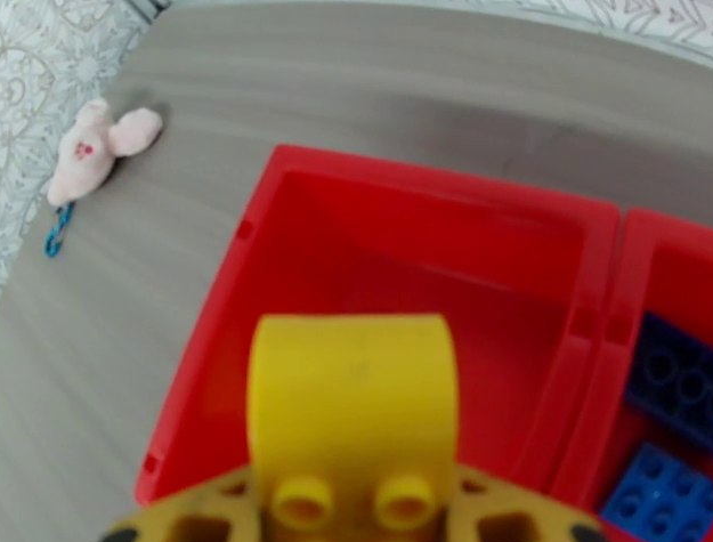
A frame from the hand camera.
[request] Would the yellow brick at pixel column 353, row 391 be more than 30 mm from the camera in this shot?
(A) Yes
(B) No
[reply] A
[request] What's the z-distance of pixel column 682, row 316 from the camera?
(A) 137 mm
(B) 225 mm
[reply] A
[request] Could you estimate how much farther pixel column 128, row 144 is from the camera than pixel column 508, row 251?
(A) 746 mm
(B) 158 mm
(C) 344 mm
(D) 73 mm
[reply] B
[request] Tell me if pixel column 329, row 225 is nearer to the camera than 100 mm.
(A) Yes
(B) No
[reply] B
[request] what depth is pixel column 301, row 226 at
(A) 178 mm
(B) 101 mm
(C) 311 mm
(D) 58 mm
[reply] A
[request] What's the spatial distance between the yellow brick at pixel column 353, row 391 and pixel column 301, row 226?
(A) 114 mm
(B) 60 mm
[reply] A
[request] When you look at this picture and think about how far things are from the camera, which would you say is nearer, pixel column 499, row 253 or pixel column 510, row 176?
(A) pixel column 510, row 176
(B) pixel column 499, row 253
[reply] B
